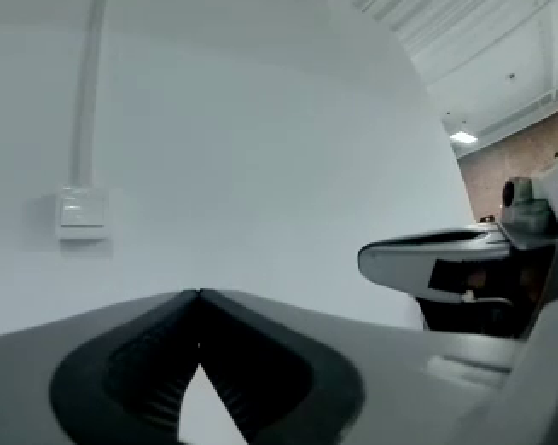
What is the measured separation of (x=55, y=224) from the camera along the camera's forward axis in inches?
12.42

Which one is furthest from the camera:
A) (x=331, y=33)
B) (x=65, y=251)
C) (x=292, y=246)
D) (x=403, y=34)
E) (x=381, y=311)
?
(x=403, y=34)

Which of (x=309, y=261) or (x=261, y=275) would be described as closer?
(x=261, y=275)

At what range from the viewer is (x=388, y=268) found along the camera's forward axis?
0.184 meters

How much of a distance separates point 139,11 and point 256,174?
21.51 inches

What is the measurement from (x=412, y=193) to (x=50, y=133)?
1.208 meters

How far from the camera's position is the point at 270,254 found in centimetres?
57.1

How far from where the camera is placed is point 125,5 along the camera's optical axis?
43.5cm

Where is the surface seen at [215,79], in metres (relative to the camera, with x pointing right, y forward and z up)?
(-0.146, 0.568, 0.360)

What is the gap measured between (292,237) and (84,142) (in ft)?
1.605

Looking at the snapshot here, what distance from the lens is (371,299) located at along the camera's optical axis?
2.464ft

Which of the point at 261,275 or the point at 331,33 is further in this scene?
the point at 331,33

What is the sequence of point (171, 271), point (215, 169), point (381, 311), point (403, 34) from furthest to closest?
point (403, 34) > point (381, 311) > point (215, 169) > point (171, 271)

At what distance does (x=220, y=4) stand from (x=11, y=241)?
2.941 ft

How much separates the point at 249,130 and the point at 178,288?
399mm

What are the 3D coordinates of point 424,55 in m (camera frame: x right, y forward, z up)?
(1.437, 2.041, 1.436)

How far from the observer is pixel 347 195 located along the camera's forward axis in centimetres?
77.9

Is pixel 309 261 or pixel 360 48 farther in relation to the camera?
pixel 360 48

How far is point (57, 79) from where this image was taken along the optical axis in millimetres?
325

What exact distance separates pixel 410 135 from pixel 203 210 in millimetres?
1148

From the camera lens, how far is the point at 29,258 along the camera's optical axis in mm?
285

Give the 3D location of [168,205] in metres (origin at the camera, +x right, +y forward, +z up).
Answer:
(-0.203, 0.445, 0.027)

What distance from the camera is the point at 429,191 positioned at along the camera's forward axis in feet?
3.894
